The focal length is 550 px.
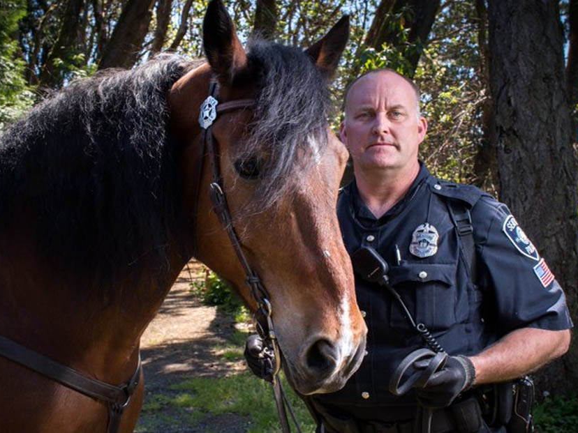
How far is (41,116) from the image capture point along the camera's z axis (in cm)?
183

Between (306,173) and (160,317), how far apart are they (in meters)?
9.42

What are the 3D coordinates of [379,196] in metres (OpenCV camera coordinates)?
(0.38, -0.08, 2.32)

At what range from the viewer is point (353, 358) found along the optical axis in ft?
4.95

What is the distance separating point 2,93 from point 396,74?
348 inches

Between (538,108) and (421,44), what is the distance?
2.24 meters

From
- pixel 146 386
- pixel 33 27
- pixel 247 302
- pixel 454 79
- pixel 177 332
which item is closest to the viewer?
pixel 247 302

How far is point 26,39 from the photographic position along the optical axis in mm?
17833

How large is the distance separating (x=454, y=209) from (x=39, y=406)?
164 centimetres

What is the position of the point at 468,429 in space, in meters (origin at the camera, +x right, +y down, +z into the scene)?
(0.64, 0.76, 1.99)

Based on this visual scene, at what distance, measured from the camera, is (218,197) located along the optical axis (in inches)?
63.2

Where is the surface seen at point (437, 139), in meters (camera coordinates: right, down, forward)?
(2.34, -1.22, 8.86)

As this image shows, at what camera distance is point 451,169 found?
340 inches

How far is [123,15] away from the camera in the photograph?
846 centimetres

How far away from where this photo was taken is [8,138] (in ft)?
6.05

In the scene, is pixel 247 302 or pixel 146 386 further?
pixel 146 386

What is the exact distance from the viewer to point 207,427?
502 centimetres

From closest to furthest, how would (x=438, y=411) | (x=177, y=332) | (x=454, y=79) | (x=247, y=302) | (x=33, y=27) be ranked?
(x=247, y=302)
(x=438, y=411)
(x=177, y=332)
(x=454, y=79)
(x=33, y=27)

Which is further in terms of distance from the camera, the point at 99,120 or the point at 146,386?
the point at 146,386

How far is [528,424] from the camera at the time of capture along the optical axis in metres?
2.13

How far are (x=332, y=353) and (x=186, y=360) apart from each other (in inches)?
250

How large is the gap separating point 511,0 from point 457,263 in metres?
3.46
